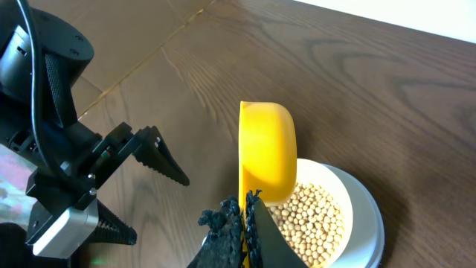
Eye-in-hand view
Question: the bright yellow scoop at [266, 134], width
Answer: Roughly 0.028 m.

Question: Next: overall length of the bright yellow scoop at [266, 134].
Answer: Roughly 0.052 m.

